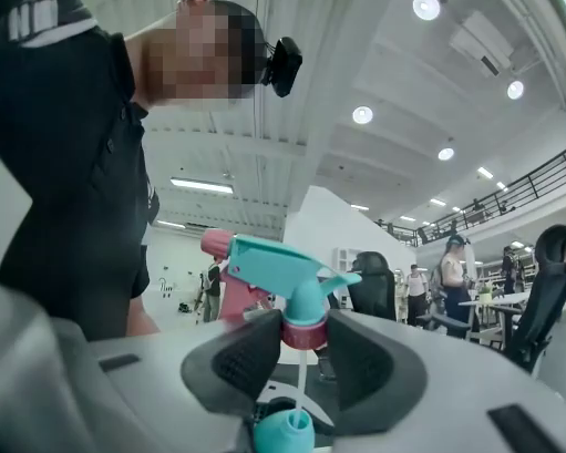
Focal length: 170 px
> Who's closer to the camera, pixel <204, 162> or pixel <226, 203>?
Pixel <204, 162>, it seems.
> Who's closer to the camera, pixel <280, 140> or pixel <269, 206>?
Pixel <280, 140>, it seems.
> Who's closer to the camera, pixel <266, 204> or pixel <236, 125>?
Pixel <236, 125>, it seems.
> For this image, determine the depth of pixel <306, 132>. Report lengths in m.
1.85 meters from the camera.
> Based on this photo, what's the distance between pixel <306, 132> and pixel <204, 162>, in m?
The distance is about 1.79 meters.
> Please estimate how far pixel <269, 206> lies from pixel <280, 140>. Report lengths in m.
~1.98 meters
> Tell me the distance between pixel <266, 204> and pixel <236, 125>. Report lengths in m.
Close to 2.12 meters.
